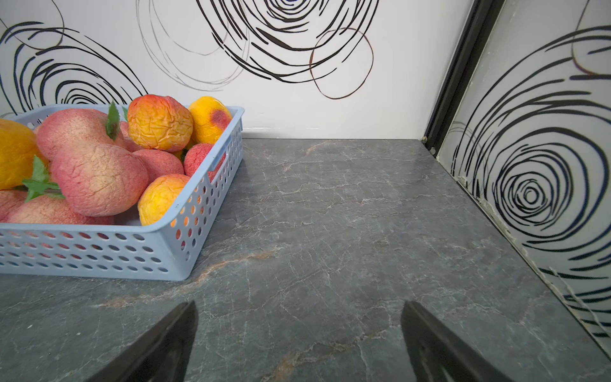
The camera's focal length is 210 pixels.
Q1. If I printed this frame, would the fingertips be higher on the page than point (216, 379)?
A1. Yes.

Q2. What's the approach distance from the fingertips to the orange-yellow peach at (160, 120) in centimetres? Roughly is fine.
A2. 19 cm from the fingertips.

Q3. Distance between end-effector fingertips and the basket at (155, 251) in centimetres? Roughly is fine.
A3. 15 cm away.

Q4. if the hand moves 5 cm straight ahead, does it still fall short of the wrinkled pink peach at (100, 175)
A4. Yes

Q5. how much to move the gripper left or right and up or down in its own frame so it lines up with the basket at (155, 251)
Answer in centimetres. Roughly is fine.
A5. Move 12 cm left and 4 cm down.

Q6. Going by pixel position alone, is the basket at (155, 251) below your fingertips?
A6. No.

